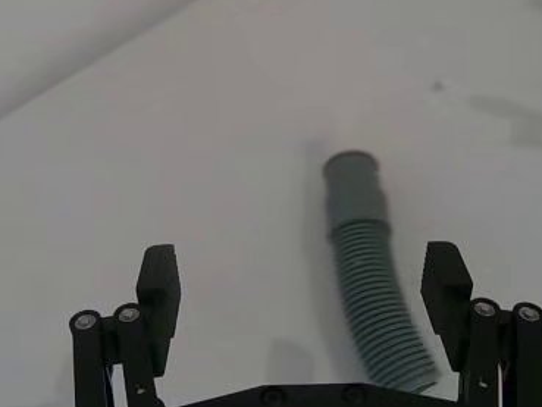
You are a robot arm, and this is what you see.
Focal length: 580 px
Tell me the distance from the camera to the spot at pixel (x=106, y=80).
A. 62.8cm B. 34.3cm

B.

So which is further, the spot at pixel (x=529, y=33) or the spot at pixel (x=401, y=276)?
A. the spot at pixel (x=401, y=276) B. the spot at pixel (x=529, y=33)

B.

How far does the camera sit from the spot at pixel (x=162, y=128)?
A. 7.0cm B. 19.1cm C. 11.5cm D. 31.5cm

D.

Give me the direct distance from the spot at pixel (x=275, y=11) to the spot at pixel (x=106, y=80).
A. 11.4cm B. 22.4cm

A.

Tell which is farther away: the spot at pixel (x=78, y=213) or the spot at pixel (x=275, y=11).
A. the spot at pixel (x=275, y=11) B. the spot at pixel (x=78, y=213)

A.

